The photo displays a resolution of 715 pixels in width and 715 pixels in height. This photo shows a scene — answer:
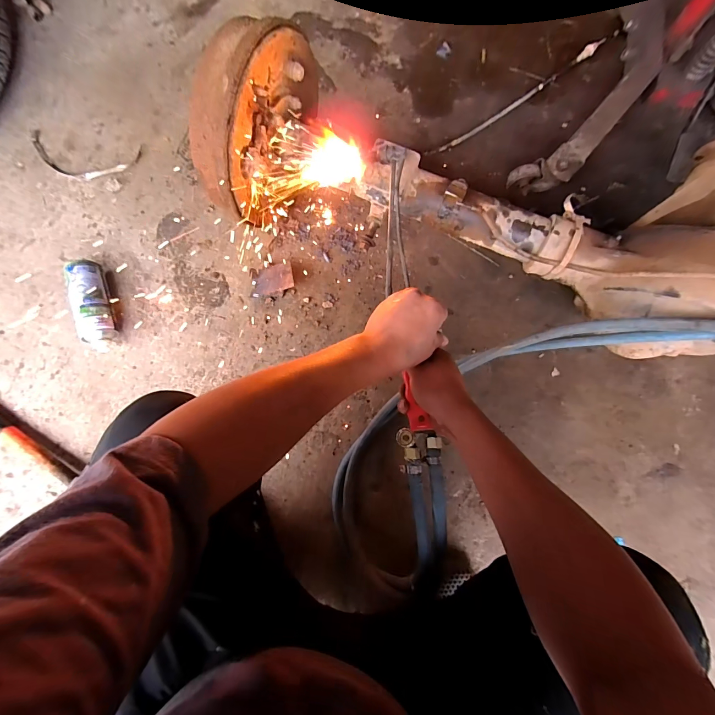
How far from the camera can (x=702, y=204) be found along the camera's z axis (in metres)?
0.519

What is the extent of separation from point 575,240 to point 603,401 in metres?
0.351

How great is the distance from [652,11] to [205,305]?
45.49 inches

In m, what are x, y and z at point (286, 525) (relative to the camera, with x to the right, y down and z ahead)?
(-0.140, 0.330, 0.678)

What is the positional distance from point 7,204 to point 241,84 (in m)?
0.672

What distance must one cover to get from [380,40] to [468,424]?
920 millimetres

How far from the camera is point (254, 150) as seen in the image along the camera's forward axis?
0.543m

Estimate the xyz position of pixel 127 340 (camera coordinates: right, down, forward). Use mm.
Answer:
(-480, -35, 720)

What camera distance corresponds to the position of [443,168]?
0.781m

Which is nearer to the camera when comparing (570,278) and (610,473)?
(570,278)

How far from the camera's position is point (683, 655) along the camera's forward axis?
234 millimetres

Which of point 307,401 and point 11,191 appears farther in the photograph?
point 11,191

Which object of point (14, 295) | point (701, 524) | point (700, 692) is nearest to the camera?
point (700, 692)

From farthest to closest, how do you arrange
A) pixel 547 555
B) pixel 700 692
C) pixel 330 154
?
pixel 330 154
pixel 547 555
pixel 700 692

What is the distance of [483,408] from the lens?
2.296ft

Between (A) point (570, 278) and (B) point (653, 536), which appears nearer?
(A) point (570, 278)

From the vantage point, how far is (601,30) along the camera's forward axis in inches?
31.23

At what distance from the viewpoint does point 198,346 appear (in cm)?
72.1

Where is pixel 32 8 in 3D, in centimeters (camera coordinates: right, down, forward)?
(-74.6, -80.1, 79.4)

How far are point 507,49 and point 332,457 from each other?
3.279ft

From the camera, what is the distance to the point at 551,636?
11.05 inches

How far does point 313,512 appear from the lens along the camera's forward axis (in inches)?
26.39

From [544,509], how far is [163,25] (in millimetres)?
1219
